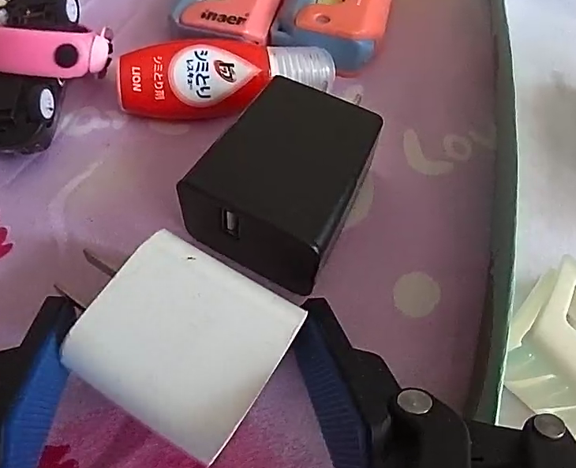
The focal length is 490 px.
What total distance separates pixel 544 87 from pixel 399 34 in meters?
0.07

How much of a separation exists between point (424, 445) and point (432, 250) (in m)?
0.08

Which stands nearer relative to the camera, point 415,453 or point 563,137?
point 415,453

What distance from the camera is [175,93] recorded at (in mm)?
153

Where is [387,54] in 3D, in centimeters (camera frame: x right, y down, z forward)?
(4.2, -6.9, 18.0)

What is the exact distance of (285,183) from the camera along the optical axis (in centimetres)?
12.3

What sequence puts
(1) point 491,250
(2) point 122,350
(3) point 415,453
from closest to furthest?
(3) point 415,453 → (2) point 122,350 → (1) point 491,250

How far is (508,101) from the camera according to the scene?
141 millimetres

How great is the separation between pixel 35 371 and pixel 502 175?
13.6cm

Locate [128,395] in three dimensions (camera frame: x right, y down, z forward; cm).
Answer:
(-3.2, 3.5, 9.4)

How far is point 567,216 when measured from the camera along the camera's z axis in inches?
5.82

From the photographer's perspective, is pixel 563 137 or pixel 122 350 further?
pixel 563 137

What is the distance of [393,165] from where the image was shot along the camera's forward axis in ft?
0.52

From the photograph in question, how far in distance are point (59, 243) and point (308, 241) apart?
3.02 inches

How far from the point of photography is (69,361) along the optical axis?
0.10 meters

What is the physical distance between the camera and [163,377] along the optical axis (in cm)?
9.4

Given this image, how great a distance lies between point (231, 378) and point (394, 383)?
0.03 m

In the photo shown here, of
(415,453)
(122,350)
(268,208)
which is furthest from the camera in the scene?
(268,208)

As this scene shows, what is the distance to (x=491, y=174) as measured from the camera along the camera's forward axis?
0.518 feet

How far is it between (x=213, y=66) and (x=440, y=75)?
89mm

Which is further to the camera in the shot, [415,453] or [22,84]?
[22,84]

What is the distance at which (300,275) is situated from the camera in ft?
0.42

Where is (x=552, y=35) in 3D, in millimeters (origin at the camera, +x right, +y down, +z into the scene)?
(128, -85, 188)
